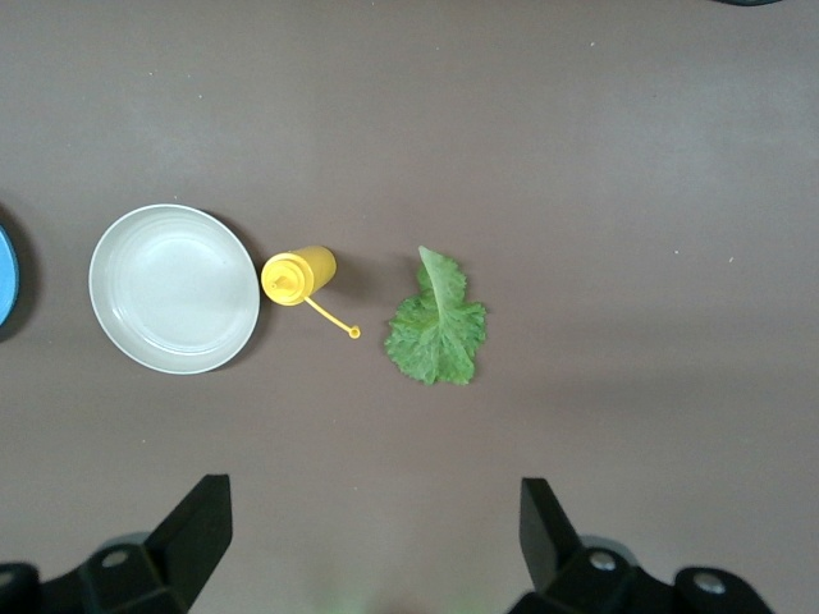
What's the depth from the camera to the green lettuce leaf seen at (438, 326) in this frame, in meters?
0.572 m
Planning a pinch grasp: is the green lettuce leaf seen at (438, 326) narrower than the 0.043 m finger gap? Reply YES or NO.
NO
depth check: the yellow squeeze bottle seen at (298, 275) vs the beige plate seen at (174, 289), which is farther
the beige plate
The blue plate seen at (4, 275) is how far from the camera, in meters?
0.573 m
